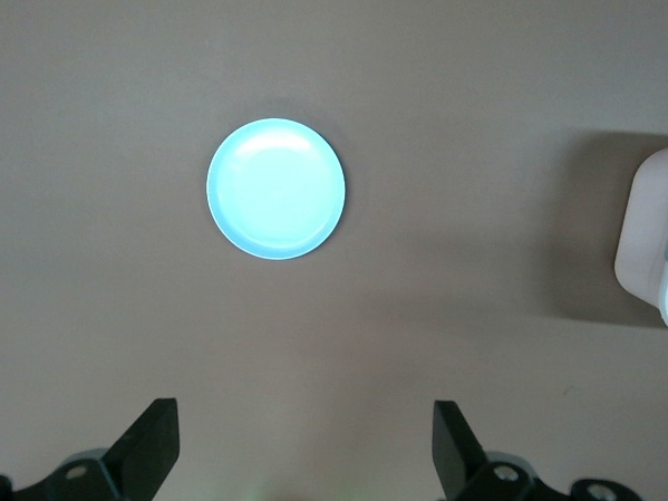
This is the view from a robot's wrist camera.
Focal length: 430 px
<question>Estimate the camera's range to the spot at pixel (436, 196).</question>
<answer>23.0 inches or so.</answer>
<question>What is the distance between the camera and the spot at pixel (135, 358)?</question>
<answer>It's roughly 25.5 inches from the lens.</answer>
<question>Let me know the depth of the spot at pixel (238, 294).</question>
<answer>24.5 inches or so.</answer>
